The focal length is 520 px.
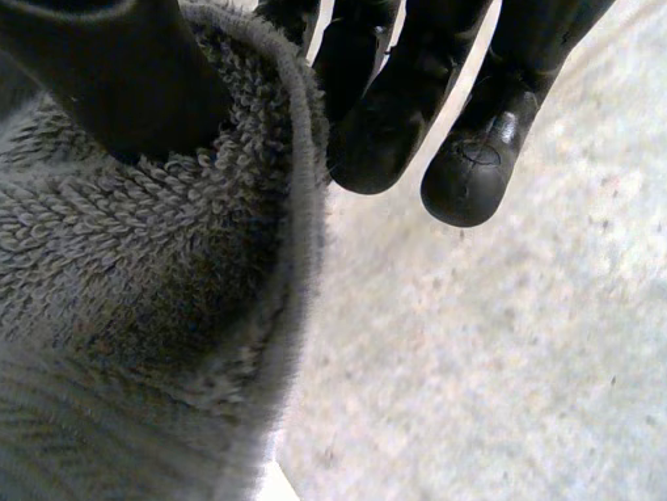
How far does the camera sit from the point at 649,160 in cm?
70.3

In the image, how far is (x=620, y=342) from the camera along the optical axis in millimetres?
679

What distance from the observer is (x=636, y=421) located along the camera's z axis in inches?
26.03

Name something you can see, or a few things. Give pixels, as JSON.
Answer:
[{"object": "towel", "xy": [81, 289]}]

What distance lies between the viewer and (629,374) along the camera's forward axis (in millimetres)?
671

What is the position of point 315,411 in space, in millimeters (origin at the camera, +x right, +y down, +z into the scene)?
(-28, 238, 776)

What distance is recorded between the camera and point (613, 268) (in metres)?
0.694

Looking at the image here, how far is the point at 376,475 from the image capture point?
2.418ft

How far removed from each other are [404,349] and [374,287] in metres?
0.099

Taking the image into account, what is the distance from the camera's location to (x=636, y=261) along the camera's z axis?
0.688m

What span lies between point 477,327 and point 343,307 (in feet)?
0.633

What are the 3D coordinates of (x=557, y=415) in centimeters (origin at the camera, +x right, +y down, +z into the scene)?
(28.6, 21.1, 68.7)

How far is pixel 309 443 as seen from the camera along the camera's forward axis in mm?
770

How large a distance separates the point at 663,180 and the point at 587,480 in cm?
39.5

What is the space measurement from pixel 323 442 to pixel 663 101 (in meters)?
0.666
